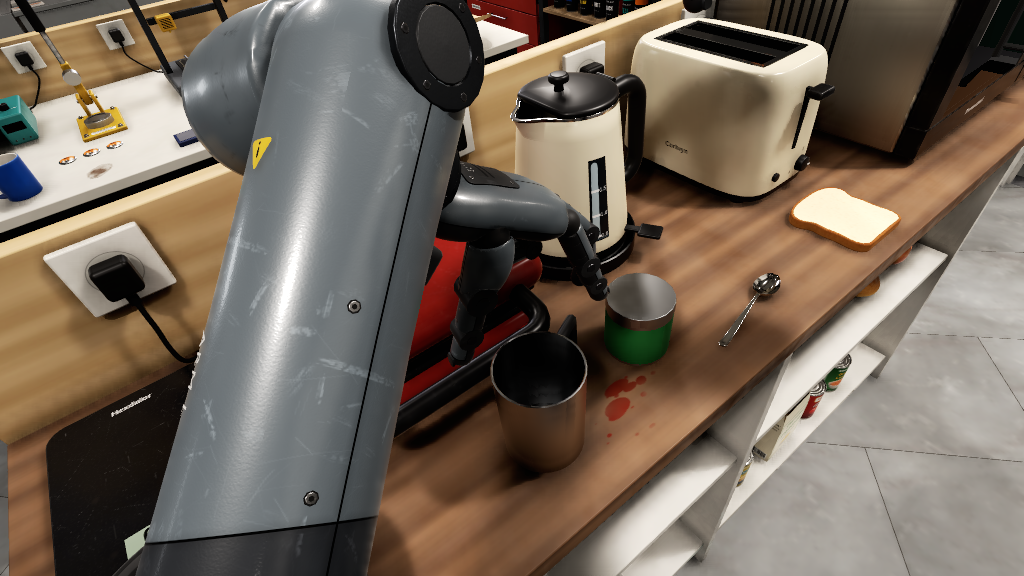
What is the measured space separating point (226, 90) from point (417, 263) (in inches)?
4.16

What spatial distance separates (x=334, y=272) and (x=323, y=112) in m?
0.050

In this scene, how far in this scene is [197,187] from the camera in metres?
0.566

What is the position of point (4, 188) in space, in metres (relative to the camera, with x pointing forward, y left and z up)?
(1.278, 1.241, 0.243)

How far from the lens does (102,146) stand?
151.1cm

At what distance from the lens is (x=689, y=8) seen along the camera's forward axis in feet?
1.157

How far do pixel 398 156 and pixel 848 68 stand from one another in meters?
0.901

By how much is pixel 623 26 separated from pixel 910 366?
1.453 metres

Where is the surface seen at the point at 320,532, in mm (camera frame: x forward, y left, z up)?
(150, 55, -70)

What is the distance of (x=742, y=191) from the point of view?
761 mm

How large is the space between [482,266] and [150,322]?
46.7 centimetres

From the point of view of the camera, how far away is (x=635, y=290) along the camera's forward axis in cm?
55.9

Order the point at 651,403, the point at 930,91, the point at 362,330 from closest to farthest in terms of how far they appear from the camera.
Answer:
the point at 362,330
the point at 651,403
the point at 930,91

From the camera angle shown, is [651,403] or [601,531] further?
[601,531]

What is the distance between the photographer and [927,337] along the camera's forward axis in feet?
5.485

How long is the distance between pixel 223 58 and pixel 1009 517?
1.806m

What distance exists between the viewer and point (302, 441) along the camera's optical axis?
0.149 metres

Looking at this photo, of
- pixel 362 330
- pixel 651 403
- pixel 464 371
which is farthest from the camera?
pixel 651 403

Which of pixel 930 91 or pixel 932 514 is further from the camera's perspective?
pixel 932 514

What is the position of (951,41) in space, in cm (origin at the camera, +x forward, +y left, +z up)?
(69.6, -58.5, 32.8)

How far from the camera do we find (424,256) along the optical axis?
0.183 metres

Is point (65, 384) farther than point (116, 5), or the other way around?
point (116, 5)

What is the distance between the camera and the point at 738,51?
0.730 meters
